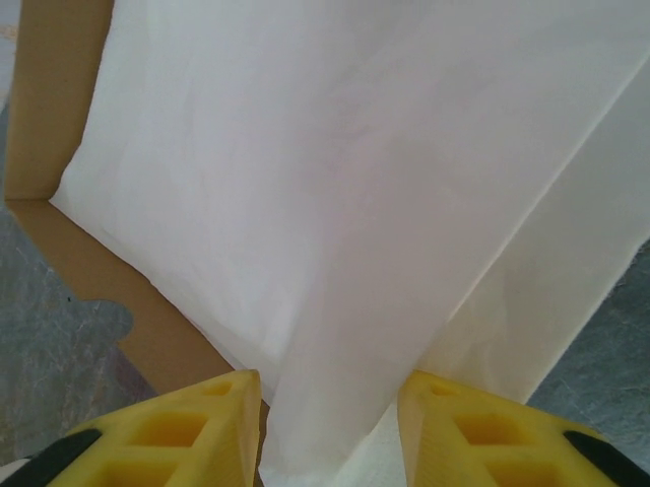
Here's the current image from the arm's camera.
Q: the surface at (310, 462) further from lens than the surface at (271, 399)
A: No.
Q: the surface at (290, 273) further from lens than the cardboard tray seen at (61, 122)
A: No.
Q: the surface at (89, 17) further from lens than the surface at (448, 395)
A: Yes.
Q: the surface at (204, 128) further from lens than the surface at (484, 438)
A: Yes.
